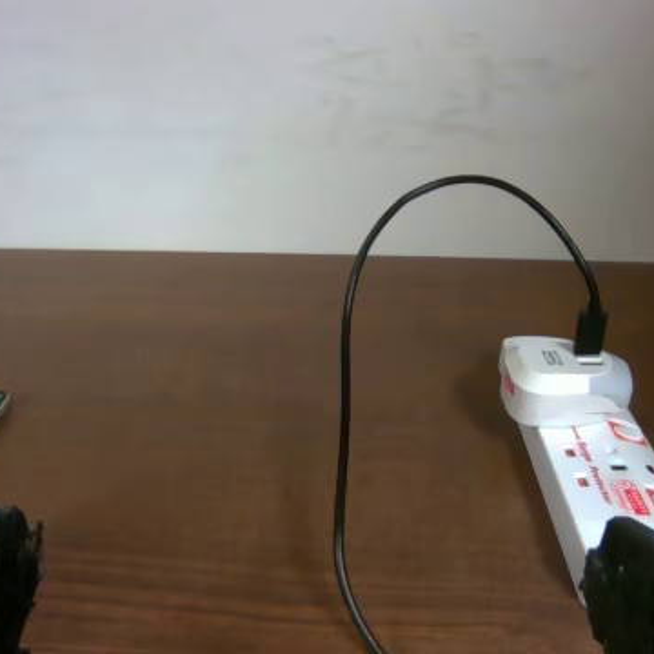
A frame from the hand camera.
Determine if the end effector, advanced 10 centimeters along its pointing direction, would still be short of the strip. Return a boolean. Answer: true
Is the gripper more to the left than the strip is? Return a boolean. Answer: true
